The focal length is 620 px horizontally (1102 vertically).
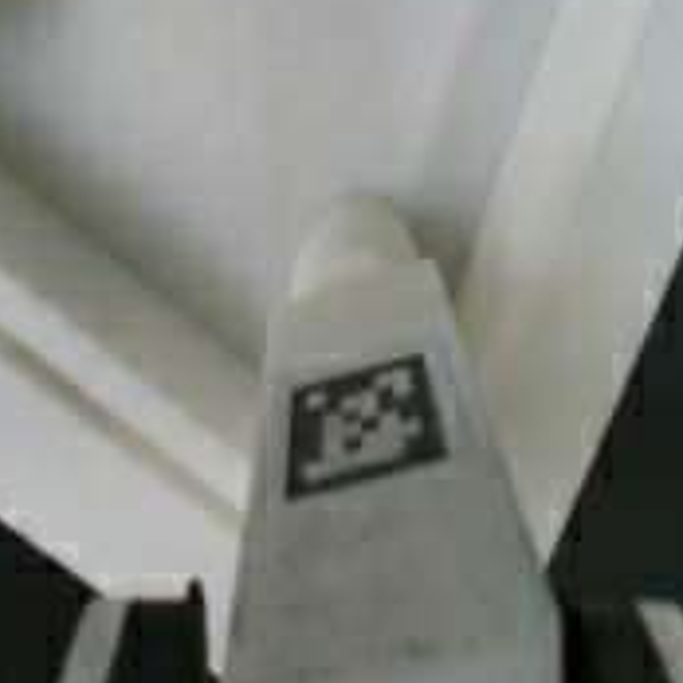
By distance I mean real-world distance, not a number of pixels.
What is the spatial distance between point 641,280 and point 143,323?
0.10 m

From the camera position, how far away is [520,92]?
0.450 feet

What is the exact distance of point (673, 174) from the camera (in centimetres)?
11.5

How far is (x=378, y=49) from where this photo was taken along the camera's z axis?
5.31 inches

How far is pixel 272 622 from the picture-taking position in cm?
6.3

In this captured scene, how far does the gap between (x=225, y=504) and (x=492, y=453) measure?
71mm

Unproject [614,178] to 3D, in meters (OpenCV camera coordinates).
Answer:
(0.051, -0.017, 0.115)

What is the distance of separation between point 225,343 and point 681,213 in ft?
0.32

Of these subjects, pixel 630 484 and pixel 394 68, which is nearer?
pixel 394 68

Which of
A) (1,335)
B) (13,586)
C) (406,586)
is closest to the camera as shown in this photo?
(406,586)

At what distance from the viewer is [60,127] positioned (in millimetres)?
137

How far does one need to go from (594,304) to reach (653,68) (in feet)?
0.09

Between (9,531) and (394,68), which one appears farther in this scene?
(9,531)

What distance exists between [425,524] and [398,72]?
0.08 meters

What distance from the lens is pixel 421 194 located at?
5.59 inches

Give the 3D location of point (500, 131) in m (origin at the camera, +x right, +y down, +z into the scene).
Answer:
(0.036, -0.027, 0.139)

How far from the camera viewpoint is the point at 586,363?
123 millimetres

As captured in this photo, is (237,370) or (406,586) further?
(237,370)

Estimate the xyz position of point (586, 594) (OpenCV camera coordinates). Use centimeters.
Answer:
(6.6, 3.8, 16.9)

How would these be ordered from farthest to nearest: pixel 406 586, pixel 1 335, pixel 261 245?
1. pixel 261 245
2. pixel 1 335
3. pixel 406 586

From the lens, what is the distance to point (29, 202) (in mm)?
137

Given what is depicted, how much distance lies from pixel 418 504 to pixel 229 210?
0.08 m

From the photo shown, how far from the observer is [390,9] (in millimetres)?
133
